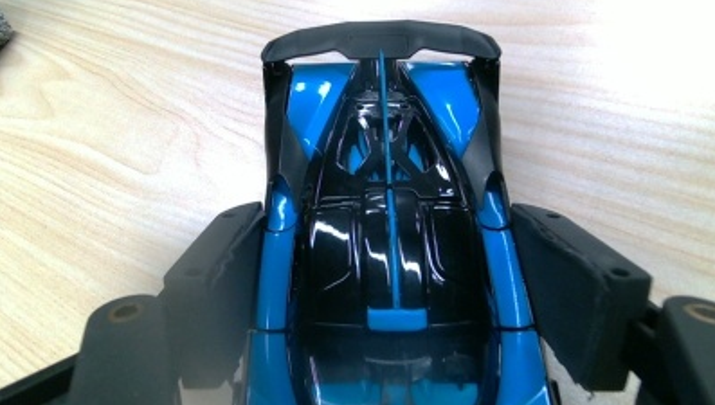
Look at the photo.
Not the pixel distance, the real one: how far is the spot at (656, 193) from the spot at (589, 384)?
8.3 cm
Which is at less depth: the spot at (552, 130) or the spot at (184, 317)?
the spot at (184, 317)
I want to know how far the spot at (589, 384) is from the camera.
6.6 cm
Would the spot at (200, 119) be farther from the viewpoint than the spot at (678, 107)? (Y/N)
Y
